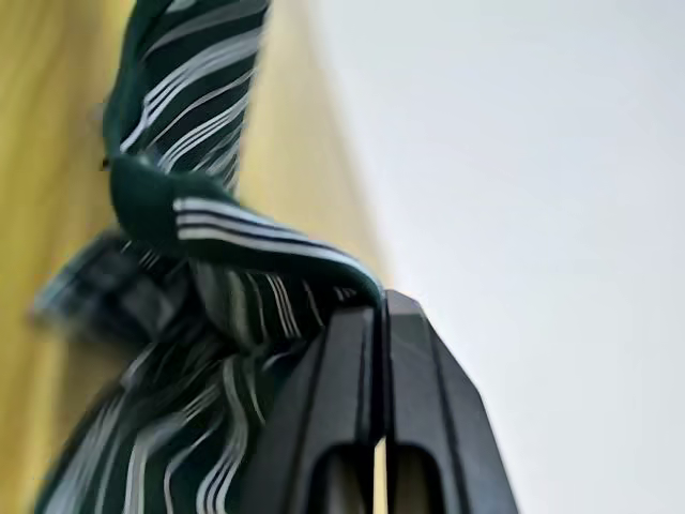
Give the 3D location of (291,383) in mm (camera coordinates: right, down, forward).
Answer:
(-11, 22, 64)

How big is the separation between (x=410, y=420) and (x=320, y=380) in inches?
0.72

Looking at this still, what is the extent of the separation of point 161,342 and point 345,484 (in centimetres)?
18.5

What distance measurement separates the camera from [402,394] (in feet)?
0.203

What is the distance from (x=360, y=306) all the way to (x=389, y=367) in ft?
0.062

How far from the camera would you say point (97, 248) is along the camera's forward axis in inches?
7.45

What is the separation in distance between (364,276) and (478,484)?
0.048m

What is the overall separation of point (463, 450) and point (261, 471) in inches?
1.32

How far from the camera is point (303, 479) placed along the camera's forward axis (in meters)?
0.051

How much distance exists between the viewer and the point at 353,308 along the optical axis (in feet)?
0.253

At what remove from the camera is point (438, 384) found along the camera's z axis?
6.3 cm

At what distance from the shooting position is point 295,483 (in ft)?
0.166

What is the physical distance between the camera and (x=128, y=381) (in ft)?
0.609

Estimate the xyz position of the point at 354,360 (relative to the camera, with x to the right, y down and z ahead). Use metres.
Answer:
(0.002, 0.018, 0.066)

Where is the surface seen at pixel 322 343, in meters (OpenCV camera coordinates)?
(-0.005, 0.015, 0.069)

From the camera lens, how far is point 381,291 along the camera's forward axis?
84 mm

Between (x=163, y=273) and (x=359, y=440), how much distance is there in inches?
7.07

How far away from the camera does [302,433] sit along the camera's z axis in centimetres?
5.7
